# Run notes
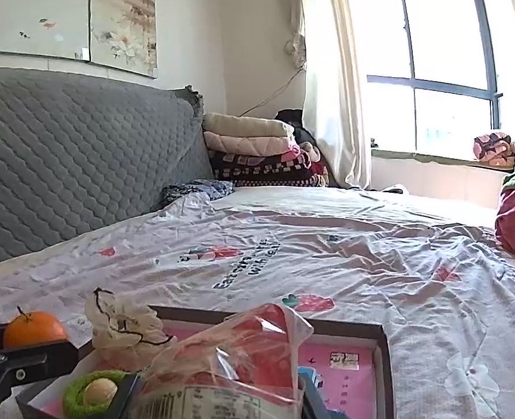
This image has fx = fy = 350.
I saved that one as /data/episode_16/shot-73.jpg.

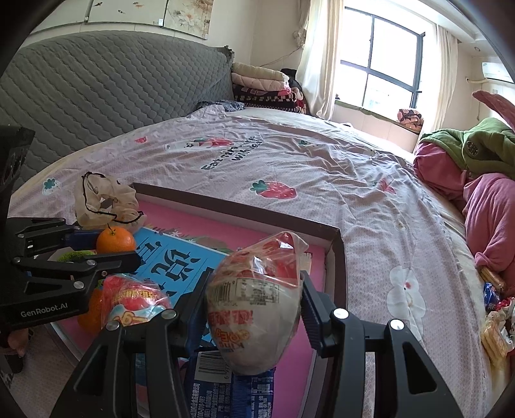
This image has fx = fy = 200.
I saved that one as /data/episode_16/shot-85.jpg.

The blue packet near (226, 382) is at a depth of 82 millimeters.
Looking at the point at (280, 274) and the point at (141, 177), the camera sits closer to the point at (280, 274).
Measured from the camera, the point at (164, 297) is 110 millimeters away.
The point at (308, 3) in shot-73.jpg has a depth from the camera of 2506 millimeters.
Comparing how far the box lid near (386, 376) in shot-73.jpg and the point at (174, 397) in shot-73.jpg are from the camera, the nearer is the point at (174, 397) in shot-73.jpg.
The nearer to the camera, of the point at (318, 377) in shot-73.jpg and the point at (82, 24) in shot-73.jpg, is the point at (318, 377) in shot-73.jpg.
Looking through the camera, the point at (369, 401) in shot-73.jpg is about 261 millimeters away.
